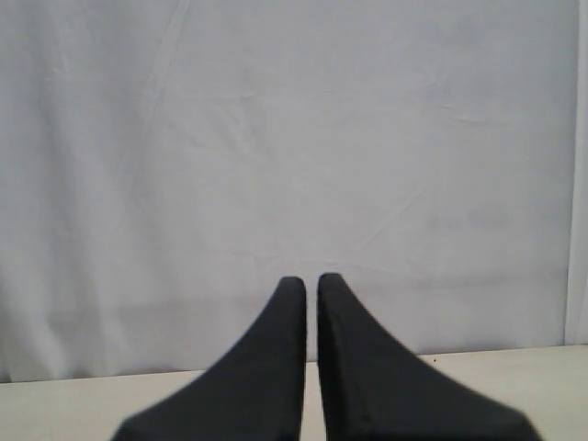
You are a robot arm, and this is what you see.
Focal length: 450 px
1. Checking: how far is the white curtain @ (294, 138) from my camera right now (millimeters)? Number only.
693
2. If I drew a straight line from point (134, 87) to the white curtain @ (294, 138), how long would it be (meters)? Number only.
0.261
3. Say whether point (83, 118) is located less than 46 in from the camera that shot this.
yes
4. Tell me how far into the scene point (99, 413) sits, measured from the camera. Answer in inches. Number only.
25.4
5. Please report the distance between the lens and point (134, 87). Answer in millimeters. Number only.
708
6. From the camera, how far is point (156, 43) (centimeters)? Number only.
69.3
